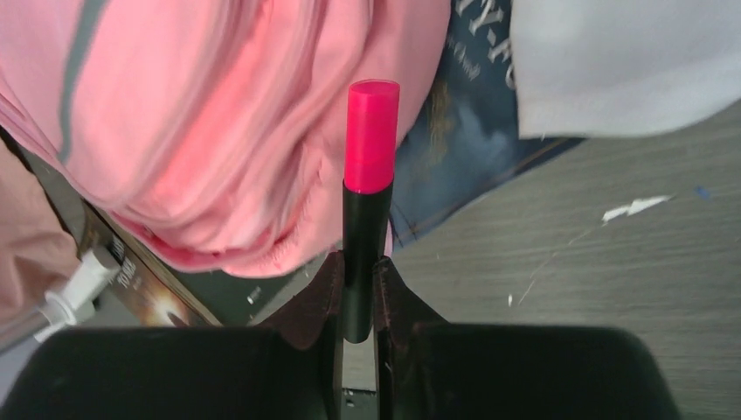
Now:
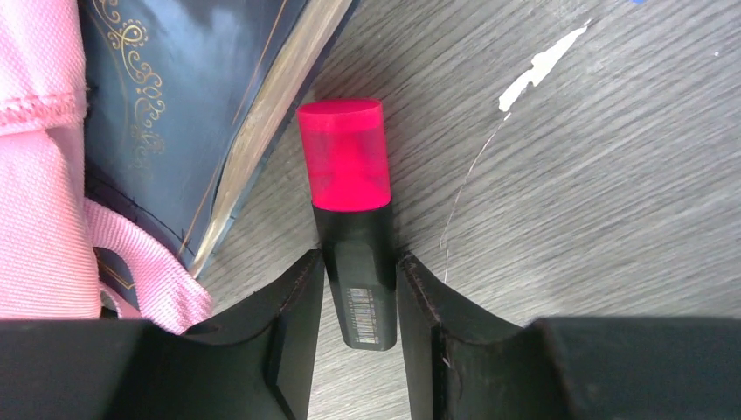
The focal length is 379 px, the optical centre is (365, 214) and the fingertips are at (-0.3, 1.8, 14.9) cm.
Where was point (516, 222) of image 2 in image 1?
[583, 282]
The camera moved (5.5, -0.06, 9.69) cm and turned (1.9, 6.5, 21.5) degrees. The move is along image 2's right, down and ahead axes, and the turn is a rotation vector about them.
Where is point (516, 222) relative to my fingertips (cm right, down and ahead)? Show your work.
In image 1: (583, 282)
Lens distortion: small
With the camera's turn undone = (583, 282) rotated by (-1.9, -6.5, -21.5) degrees = (542, 218)
Shift in x = 542 − 516 = 26 px
Pixels from centre = 542 − 365 = 177 px
Depth = (focal length × move right − pixels from centre × move ahead) / shift = (379 × 5.5 − 177 × 9.69) / 26 = (2084.5 − 1715.13) / 26 = 369.37 / 26 = 14.2 cm
Right of the camera = (x − centre x) × depth / focal length = (516 − 365) × 14.2 / 379 = 5.7 cm
Down from the camera = (y − centre y) × depth / focal length = (222 − 214) × 14.2 / 379 = 0.3 cm
Offset = (right, down, depth) − fingertips = (5.7, 0.3, 14.2) − (-0.3, 1.8, 14.9) = (6.0, -1.5, -0.7) cm
Would the fingertips close on that exact spot? no
